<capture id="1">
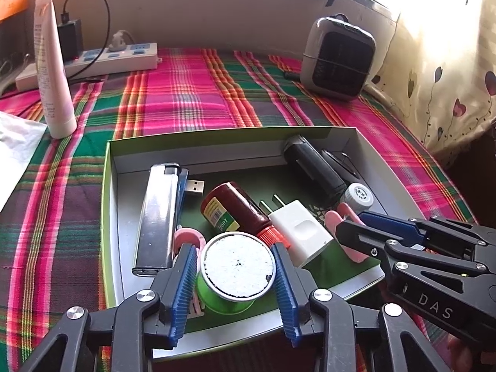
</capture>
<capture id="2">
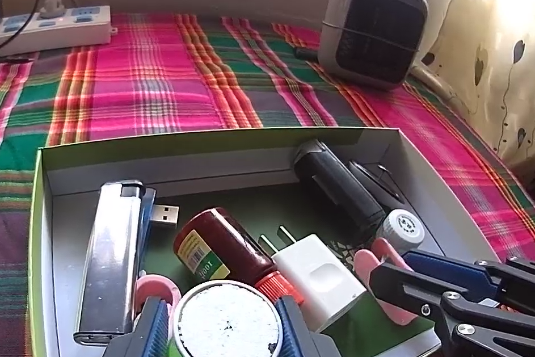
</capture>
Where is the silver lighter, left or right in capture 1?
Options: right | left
left
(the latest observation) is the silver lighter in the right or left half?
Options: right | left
left
